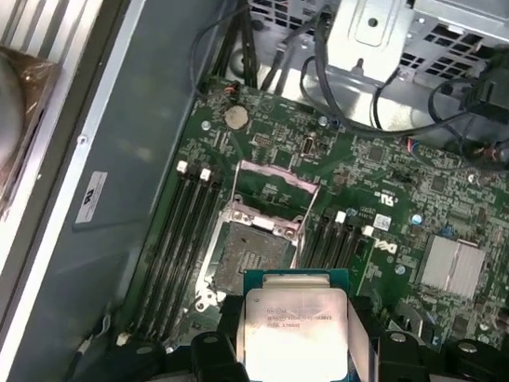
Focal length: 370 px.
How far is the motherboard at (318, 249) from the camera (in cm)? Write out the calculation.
Real size ~ 30.1 cm
Edge pixels: (160, 202), (504, 305)
Size in the image = sqrt((504 - 160)**2 + (305 - 202)**2) = 359 px
Depth = focal length * real size / size in the image = 370 * 30.1 / 359 = 31.0 cm
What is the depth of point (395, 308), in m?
0.28
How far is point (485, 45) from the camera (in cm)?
25.2
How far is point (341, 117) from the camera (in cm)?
28.7
